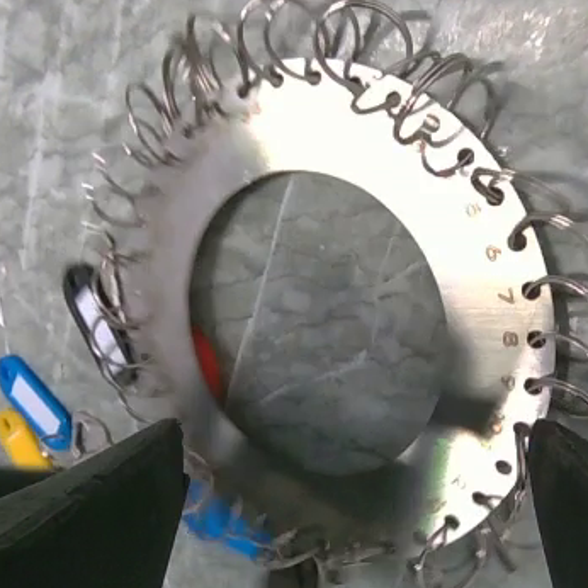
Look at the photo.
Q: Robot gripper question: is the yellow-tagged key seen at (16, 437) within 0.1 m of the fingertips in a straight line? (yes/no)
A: no
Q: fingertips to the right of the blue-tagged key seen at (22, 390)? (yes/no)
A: yes
